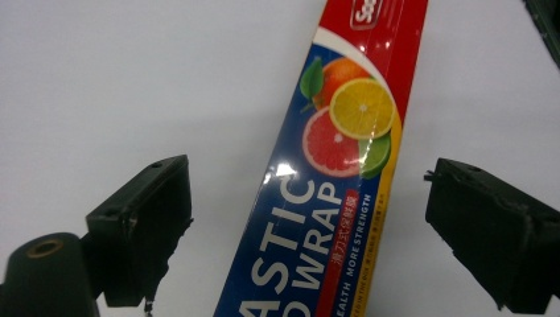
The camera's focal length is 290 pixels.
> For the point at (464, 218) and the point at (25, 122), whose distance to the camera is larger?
point at (25, 122)
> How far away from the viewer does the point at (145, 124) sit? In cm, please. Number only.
20.2
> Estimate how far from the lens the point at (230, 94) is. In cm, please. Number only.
20.6
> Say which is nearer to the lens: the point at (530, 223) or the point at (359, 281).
point at (530, 223)
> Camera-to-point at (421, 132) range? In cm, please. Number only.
18.4
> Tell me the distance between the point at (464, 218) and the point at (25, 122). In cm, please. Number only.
27.7
